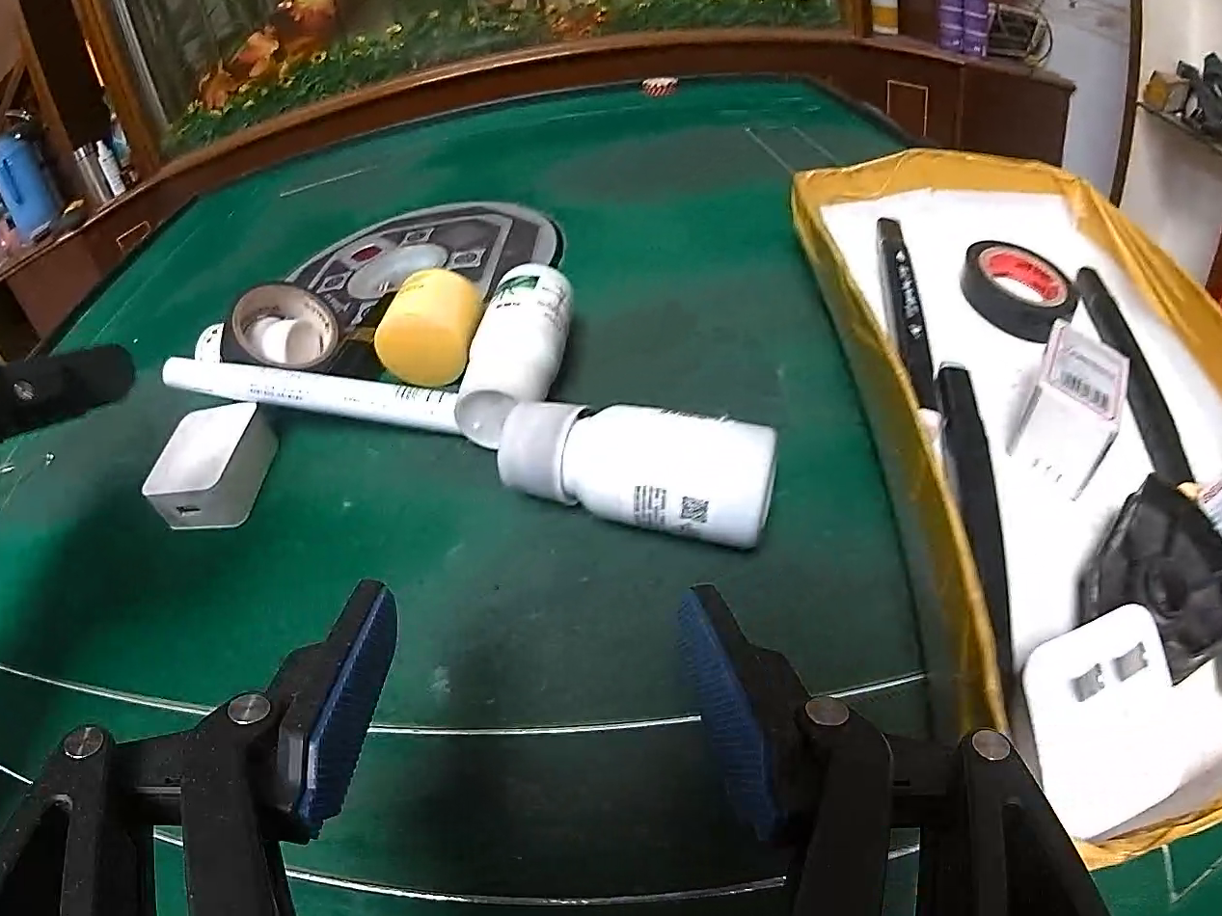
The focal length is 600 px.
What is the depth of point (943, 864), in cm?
5.0
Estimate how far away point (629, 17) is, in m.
1.033
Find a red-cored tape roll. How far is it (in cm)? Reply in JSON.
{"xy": [1031, 316], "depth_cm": 17.8}
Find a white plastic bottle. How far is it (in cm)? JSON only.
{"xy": [698, 477], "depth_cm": 14.6}
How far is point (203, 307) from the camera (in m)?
0.372
